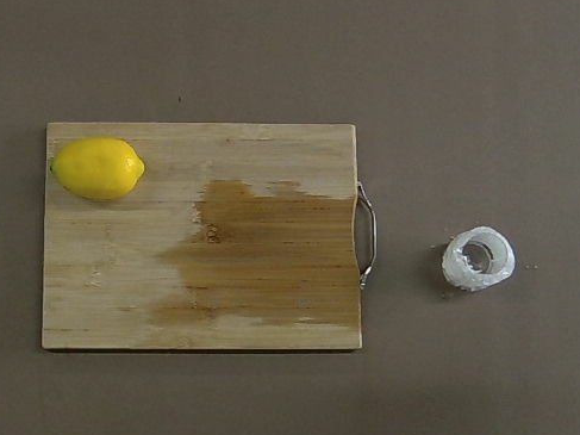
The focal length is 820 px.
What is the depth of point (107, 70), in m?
0.908
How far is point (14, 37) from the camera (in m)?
0.917
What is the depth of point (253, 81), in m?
0.908
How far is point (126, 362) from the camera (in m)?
0.862
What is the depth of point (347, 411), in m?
0.859
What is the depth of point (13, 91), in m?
0.900
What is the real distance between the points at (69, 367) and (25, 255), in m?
0.130
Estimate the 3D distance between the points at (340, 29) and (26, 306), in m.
0.467
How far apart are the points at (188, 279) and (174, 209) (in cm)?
7.6
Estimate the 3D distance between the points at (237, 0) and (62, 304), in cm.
39.5
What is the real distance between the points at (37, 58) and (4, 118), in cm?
7.8
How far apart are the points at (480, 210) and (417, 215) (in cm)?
7.0
